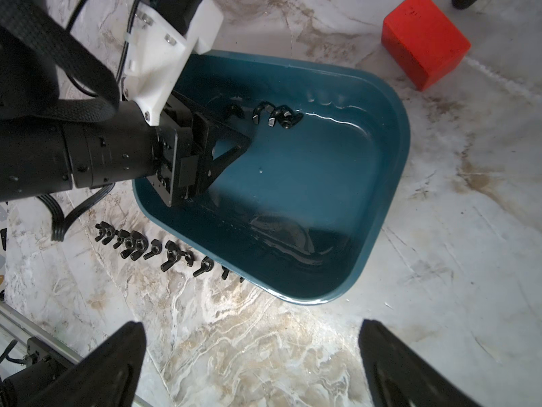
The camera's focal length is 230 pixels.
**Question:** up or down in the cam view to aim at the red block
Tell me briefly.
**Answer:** Move the hand up.

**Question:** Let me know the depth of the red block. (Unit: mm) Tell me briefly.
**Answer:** Looks like 168 mm.

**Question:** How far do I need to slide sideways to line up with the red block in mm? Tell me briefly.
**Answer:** Something like 125 mm right.

